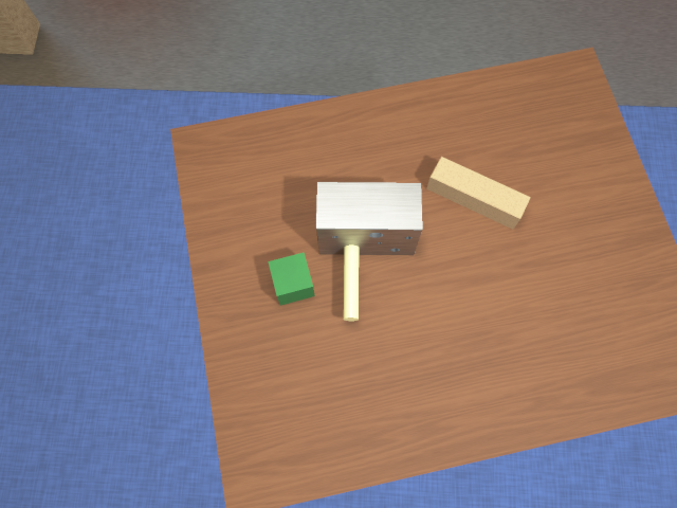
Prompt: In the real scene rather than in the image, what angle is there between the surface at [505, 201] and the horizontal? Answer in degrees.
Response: 0

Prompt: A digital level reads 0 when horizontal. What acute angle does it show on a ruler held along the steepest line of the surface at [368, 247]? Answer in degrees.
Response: 90

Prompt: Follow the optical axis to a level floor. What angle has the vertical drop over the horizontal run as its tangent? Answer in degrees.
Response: 71

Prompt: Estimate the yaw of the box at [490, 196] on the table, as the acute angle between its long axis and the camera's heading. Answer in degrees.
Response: 60

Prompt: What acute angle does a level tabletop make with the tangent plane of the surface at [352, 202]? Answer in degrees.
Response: 0

